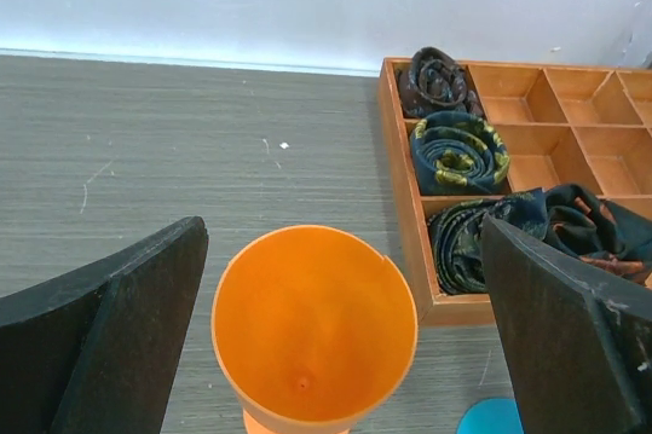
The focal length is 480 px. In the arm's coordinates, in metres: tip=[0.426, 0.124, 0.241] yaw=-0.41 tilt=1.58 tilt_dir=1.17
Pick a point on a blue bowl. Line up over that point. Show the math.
Blue bowl: at (490, 432)
Where the gripper would land: (310, 388)
Error right in the picture ~ 0.126 m
Error up in the picture ~ -0.009 m
Picture right, in the arm's axes = (cos(yaw), sin(yaw)) = (cos(-0.41), sin(-0.41)) = (0.917, -0.399)
Picture up, in the arm's axes = (-sin(yaw), cos(yaw)) = (0.399, 0.917)
Move = error right * picture right + error up * picture up = 0.126 * (0.917, -0.399) + (-0.009) * (0.399, 0.917) = (0.112, -0.059) m
Goal = tip + move = (0.426, 0.124) + (0.112, -0.059) = (0.538, 0.065) m
Distance to move = sqrt(0.112**2 + (-0.059)**2) = 0.127 m
Lined up before moving (within 0.02 m)? 0.127 >= 0.02, so no
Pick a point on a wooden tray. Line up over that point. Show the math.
Wooden tray: at (633, 136)
Where the gripper would land: (310, 388)
Error right in the picture ~ 0.308 m
Error up in the picture ~ 0.252 m
Picture right, in the arm's axes = (cos(yaw), sin(yaw)) = (cos(-0.41), sin(-0.41)) = (0.917, -0.399)
Picture up, in the arm's axes = (-sin(yaw), cos(yaw)) = (0.399, 0.917)
Move = error right * picture right + error up * picture up = 0.308 * (0.917, -0.399) + 0.252 * (0.399, 0.917) = (0.383, 0.108) m
Goal = tip + move = (0.426, 0.124) + (0.383, 0.108) = (0.809, 0.232) m
Distance to move = sqrt(0.383**2 + 0.108**2) = 0.398 m
Lined up before moving (within 0.02 m)? 0.398 >= 0.02, so no
